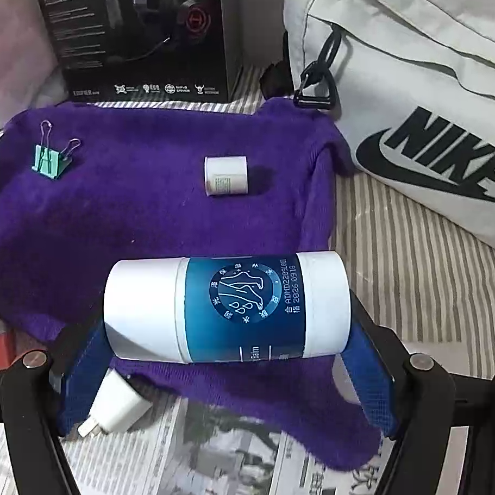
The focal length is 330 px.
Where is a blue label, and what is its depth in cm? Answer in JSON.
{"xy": [244, 305], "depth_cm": 9.1}
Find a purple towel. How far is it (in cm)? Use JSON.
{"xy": [32, 246], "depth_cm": 24.1}
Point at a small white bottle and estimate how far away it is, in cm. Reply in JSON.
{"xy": [177, 310], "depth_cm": 9.1}
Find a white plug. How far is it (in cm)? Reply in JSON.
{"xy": [117, 406], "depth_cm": 14.5}
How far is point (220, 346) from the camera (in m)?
0.091
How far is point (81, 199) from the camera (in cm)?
27.1
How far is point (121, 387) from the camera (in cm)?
15.1
